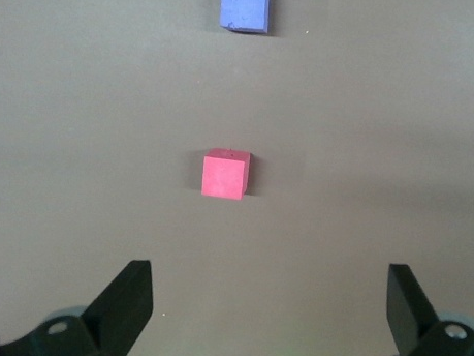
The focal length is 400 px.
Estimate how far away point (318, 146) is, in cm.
63.6
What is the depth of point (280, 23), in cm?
60.8
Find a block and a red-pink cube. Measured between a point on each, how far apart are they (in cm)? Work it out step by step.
Block: at (245, 1), depth ~ 54.6 cm
Red-pink cube: at (224, 166), depth ~ 58.5 cm
Offset in the image plane ~ 23.0 cm
Depth offset = 58.5 - 54.6 = 3.9 cm
Total distance = sqrt(offset in the image plane**2 + depth offset**2) = sqrt(23.0**2 + 3.9**2) = 23.3 cm
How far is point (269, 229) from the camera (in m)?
0.661
